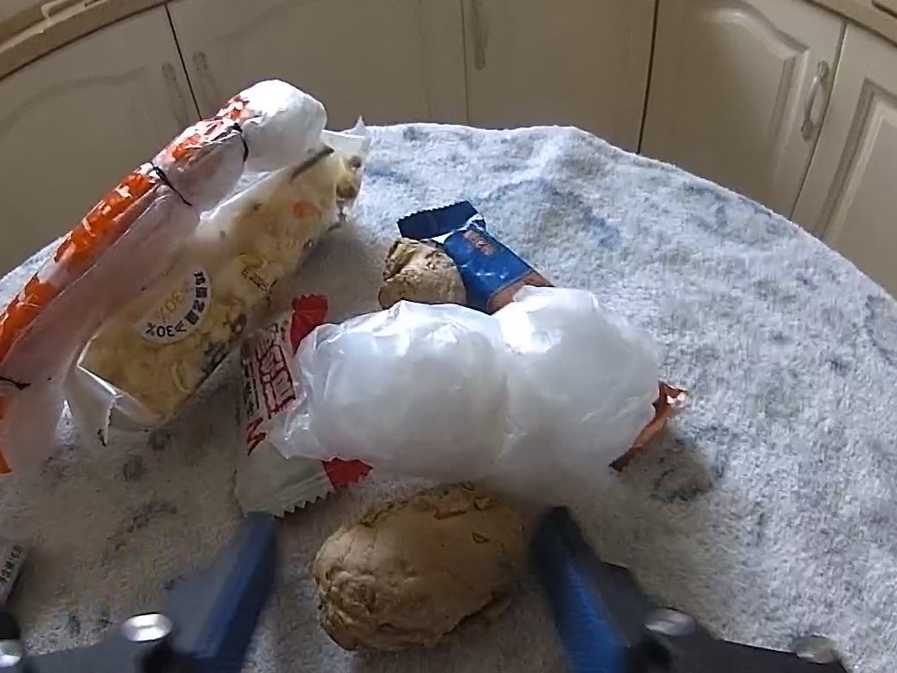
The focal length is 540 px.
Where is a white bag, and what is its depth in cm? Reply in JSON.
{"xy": [523, 397], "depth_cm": 10.0}
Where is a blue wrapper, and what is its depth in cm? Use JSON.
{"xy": [493, 272], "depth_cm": 16.0}
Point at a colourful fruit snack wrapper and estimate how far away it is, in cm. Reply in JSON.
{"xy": [272, 484], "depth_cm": 13.2}
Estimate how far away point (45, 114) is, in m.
0.554
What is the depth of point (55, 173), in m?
0.623
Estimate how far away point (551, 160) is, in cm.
21.7
